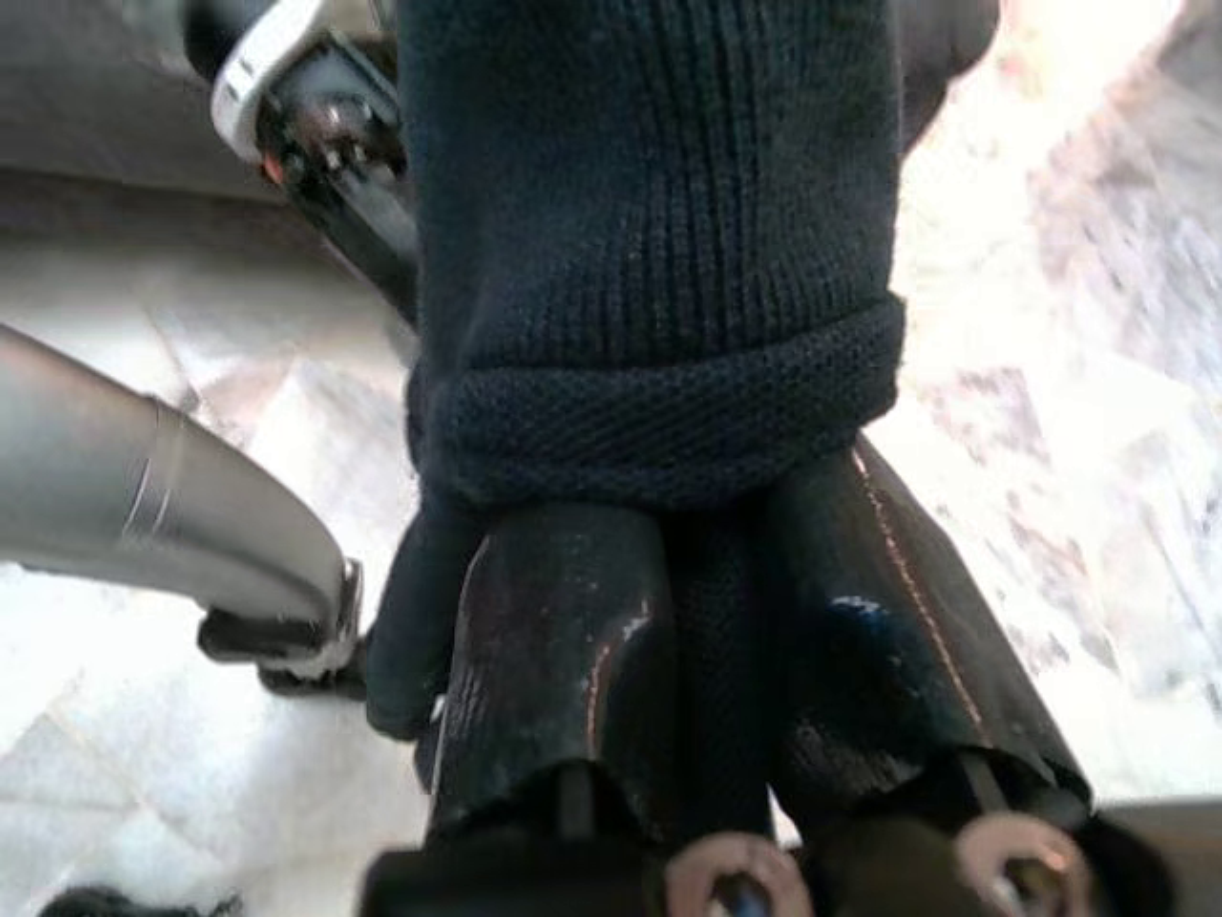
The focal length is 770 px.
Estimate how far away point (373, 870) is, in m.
0.062
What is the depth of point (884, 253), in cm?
7.2
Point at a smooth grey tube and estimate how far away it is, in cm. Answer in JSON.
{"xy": [121, 491], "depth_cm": 35.0}
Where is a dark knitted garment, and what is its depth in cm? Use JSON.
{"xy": [659, 314], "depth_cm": 6.2}
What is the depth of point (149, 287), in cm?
96.9
